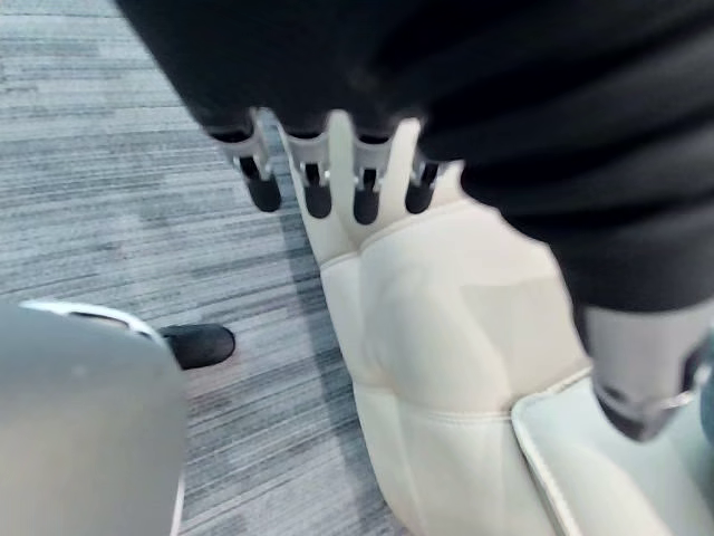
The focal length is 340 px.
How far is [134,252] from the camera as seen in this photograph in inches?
20.39

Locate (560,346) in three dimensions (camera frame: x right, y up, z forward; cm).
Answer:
(18.2, -6.3, 31.5)

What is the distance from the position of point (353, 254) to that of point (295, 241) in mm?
257

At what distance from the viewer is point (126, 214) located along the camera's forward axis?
0.52 metres

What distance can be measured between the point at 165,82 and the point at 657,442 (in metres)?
0.78

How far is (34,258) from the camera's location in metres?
0.47

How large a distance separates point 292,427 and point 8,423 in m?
0.49

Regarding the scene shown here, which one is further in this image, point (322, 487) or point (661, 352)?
point (322, 487)

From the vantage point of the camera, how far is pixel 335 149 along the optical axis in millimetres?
361

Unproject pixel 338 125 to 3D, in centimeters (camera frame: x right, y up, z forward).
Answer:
(-2.8, 15.6, 34.4)

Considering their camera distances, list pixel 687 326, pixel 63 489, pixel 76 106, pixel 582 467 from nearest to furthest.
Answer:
pixel 687 326, pixel 63 489, pixel 582 467, pixel 76 106

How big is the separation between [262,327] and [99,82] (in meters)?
0.46

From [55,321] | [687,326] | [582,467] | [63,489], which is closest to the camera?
[687,326]

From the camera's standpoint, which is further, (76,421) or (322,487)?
(322,487)

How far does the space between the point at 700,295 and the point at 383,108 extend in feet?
0.25

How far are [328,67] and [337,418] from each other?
2.016 feet

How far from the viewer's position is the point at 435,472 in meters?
0.34

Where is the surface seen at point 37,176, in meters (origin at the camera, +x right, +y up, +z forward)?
(-0.474, 0.148, 0.485)

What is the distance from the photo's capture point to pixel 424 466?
0.35 meters

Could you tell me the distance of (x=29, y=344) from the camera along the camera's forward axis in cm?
14.1

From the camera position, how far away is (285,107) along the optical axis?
8.0 cm

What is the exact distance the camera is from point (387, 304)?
1.124ft

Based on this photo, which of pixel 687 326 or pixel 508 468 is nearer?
pixel 687 326
